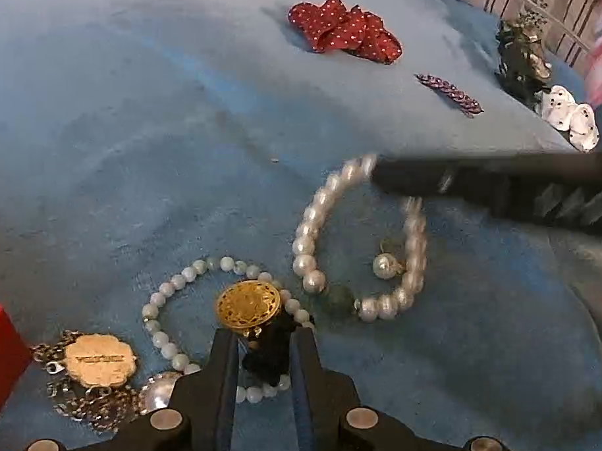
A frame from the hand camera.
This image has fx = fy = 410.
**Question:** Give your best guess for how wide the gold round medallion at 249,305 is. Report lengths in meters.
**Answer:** 0.024 meters

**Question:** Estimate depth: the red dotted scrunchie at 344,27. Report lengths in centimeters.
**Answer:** 29.5 centimeters

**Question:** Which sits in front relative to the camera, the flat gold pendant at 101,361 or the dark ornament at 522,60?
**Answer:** The flat gold pendant

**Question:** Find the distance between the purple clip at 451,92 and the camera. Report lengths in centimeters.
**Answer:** 31.2 centimeters

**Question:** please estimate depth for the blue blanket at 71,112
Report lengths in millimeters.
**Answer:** 208 millimeters

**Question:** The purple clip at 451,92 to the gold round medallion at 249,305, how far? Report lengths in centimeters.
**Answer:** 28.1 centimeters

